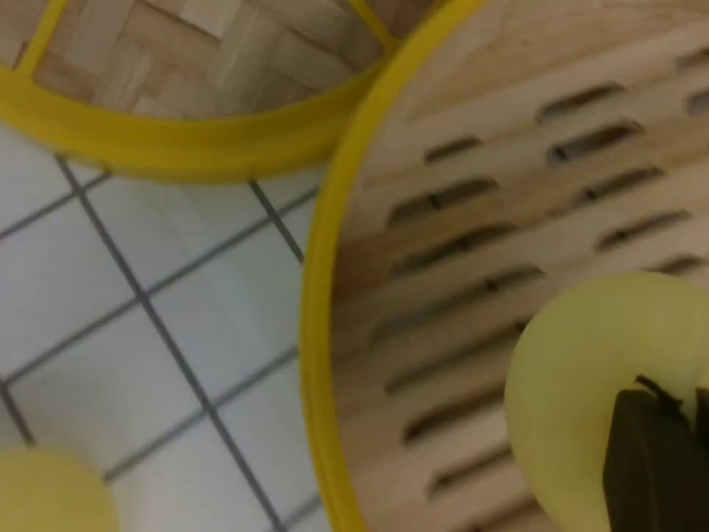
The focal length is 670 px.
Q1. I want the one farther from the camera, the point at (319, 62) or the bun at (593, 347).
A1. That would be the point at (319, 62).

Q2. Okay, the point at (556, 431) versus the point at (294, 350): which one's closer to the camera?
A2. The point at (556, 431), I think.

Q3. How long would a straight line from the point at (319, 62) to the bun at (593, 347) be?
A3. Roughly 13.6 centimeters.

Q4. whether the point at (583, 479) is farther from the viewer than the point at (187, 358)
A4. No.

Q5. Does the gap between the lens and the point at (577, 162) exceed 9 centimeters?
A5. Yes.

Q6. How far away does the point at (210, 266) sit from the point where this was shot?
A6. Estimated at 21.8 centimeters.

